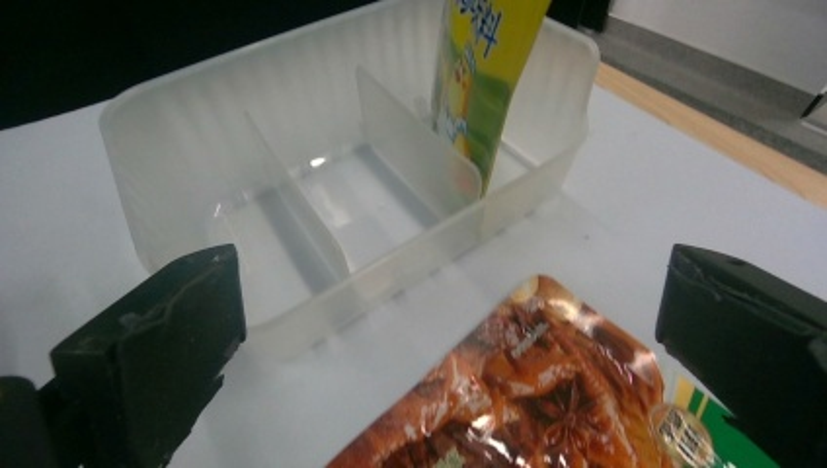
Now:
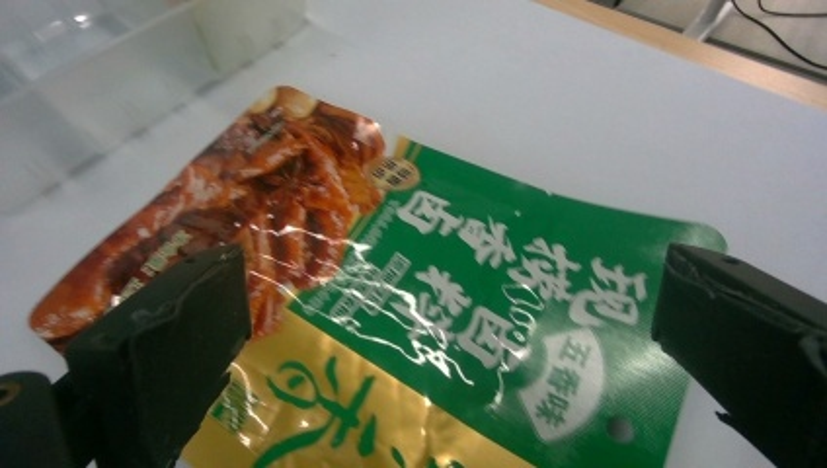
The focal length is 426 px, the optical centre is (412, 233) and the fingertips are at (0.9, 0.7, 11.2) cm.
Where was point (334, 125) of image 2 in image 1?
[602, 342]
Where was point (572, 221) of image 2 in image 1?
out of view
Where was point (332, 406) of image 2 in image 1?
out of view
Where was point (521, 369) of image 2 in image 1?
out of view
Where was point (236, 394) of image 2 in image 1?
out of view
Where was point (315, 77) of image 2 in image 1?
[569, 262]
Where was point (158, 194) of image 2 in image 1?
[421, 381]
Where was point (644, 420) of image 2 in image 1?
out of view
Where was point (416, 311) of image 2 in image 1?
out of view
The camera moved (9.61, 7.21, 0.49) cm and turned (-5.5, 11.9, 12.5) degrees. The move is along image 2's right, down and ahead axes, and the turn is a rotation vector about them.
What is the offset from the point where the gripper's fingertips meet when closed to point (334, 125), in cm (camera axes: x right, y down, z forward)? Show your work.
In image 1: (602, 342)
Lens distortion: small
Corrected for the turn = (602, 342) rotated by (5.5, -11.9, -12.5) degrees = (515, 263)
Disparity in x = 515 − 334 = 181 px
Pixels from centre = 515 − 412 = 103 px
Depth = (focal length × move right − pixels from centre × move ahead) / disparity = (426 × 9.61 − 103 × 0.49) / 181 = (4093.86 − 50.47) / 181 = 4043.39 / 181 = 22.3 cm
Right of the camera = (x − centre x) × depth / focal length = (334 − 412) × 22.3 / 426 = -4.1 cm
Down from the camera = (y − centre y) × depth / focal length = (125 − 233) × 22.3 / 426 = -5.7 cm
From the fingertips = (right, down, depth) − fingertips = (-4.1, -5.7, 22.3) − (0.9, 0.7, 11.2) = (-5.0, -6.4, 11.1) cm
Between the fingers? no
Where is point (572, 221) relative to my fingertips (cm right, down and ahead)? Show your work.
In image 1: out of view, so can't triangulate
Estimated depth ≈ 17.7 cm
Right of the camera = (x − centre x) × depth / focal length = (572 − 412) × 17.7 / 426 = 6.6 cm
Down from the camera = (y − centre y) × depth / focal length = (221 − 233) × 17.7 / 426 = -0.5 cm
From the fingertips = (right, down, depth) − fingertips = (6.6, -0.5, 17.7) − (0.9, 0.7, 11.2) = (5.7, -1.2, 6.5) cm
Between the fingers? no
